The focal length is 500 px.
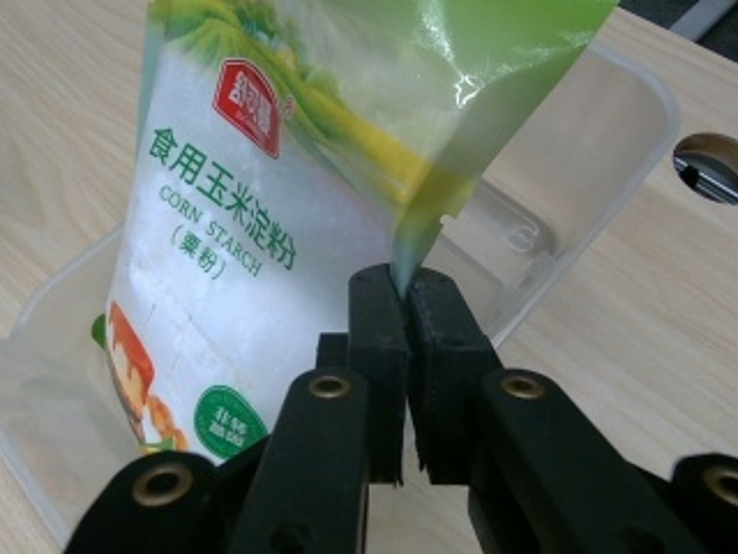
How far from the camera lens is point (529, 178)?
26.2 cm

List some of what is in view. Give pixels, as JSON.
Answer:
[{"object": "starch bag", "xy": [247, 208]}, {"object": "clear tub", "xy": [605, 128]}]

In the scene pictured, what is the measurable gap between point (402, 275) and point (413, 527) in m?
0.135

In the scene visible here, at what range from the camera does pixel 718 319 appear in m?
0.241

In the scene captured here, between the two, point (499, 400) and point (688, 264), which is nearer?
point (499, 400)

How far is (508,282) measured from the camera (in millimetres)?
248

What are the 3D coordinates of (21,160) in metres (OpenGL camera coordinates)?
(-0.202, 0.068, -0.284)

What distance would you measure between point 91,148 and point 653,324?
31.6 cm

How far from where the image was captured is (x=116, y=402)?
0.724 ft

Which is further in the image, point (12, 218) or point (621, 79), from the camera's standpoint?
point (12, 218)

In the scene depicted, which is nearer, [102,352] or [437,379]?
[437,379]

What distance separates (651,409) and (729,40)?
134.3cm

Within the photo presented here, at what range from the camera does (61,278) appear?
7.63 inches

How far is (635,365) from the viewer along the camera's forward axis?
23.1cm

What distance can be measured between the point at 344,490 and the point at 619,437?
203 mm

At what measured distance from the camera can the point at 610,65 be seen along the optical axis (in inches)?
7.52

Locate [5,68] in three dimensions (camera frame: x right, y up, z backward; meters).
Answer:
(-0.237, 0.136, -0.317)

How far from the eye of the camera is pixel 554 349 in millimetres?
235
